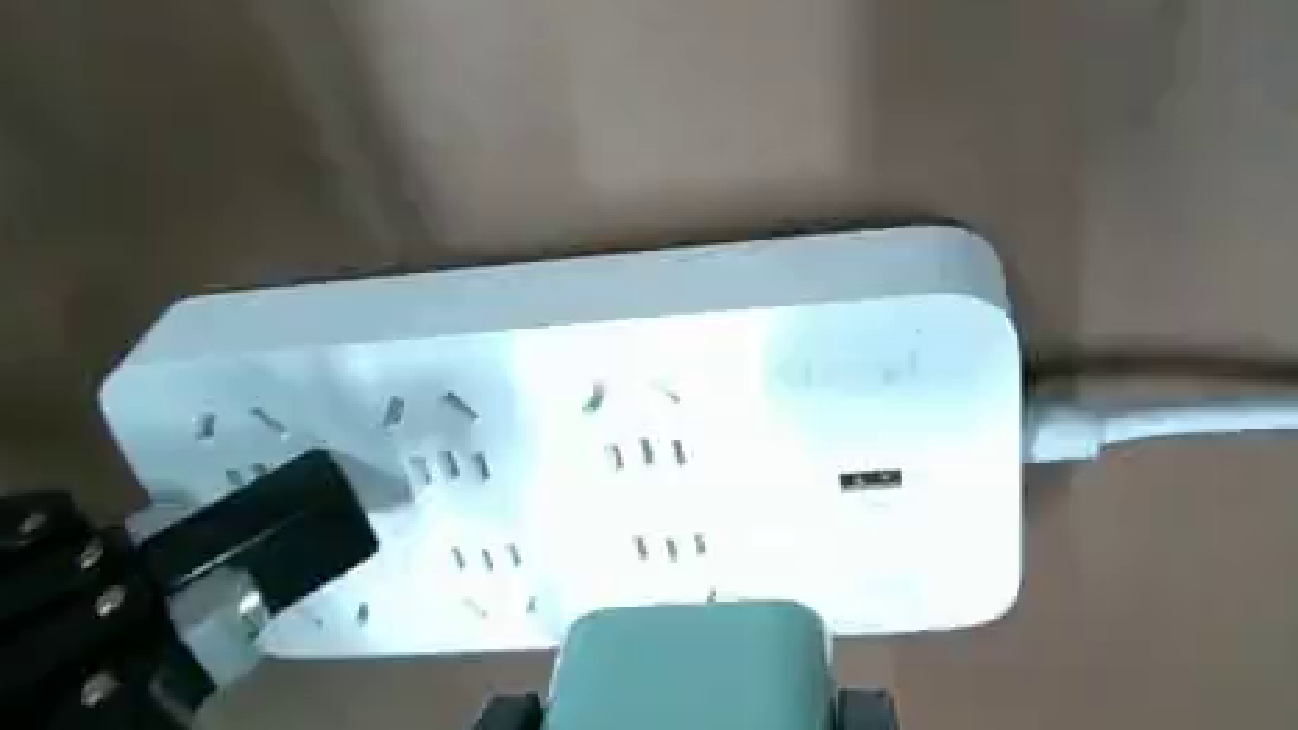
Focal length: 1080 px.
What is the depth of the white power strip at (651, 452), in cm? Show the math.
Actual size ≈ 18.0 cm
Edge pixels: (152, 498), (1020, 419)
Apparent size = sqrt((1020 - 152)^2 + (498 - 419)^2) = 872 px
Distance from the camera = focal length * actual size / apparent size = 1080 * 18.0 / 872 = 22.3 cm
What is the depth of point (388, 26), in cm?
19.6
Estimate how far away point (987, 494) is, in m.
0.215
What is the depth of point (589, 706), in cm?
14.0
